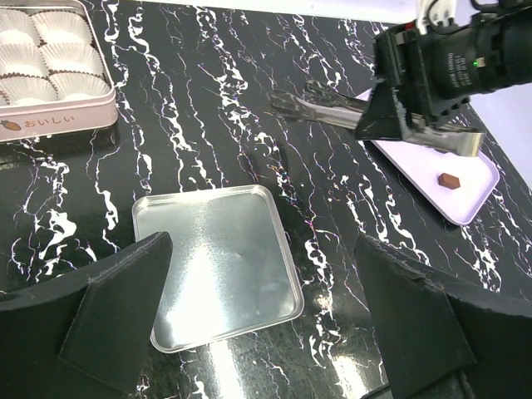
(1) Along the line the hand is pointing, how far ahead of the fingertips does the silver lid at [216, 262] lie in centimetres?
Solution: 12 centimetres.
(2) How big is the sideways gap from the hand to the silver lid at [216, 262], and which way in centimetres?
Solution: Left: 6 centimetres.
